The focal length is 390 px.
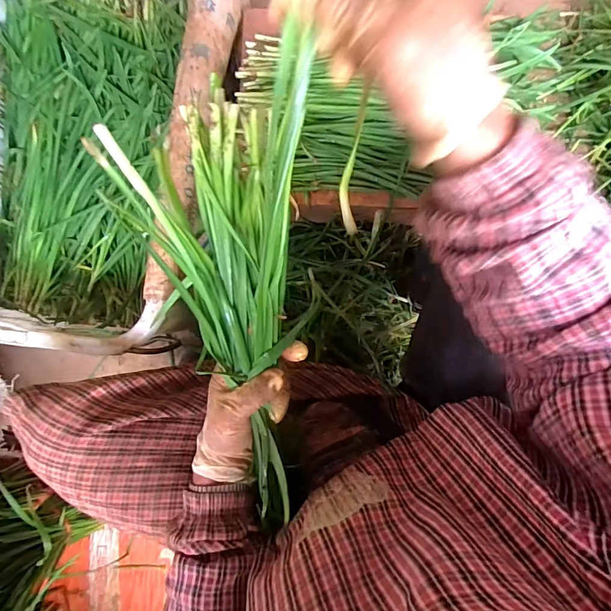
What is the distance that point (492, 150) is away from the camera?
0.217 meters

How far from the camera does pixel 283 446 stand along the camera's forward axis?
43.1 cm

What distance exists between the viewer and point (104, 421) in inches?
15.70

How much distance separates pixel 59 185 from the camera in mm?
628

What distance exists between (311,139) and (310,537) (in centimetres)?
49.1

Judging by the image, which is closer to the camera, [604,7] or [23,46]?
[23,46]

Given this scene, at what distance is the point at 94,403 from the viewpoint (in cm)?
41.0

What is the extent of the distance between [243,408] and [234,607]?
16.0cm

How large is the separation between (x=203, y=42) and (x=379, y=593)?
2.048 ft

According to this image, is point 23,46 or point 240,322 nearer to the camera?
point 240,322

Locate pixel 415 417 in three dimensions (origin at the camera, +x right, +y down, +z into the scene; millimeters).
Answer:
(125, 128, 444)

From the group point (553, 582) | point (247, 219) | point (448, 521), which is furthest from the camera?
point (247, 219)

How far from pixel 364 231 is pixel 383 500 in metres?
0.475

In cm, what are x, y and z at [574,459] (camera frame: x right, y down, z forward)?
(17.7, 10.1, 25.7)

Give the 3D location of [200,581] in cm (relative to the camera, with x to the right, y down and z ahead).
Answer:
(-8.7, 23.0, 32.5)

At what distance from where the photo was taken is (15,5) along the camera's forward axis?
0.623m

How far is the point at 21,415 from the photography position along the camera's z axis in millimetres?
389

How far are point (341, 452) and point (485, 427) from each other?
0.160m

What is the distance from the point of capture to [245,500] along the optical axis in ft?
1.212

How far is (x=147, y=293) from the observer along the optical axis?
19.92 inches

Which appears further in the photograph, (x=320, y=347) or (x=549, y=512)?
(x=320, y=347)

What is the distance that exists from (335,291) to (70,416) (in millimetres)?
427

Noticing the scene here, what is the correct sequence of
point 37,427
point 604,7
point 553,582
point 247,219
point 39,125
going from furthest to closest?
1. point 604,7
2. point 39,125
3. point 37,427
4. point 247,219
5. point 553,582
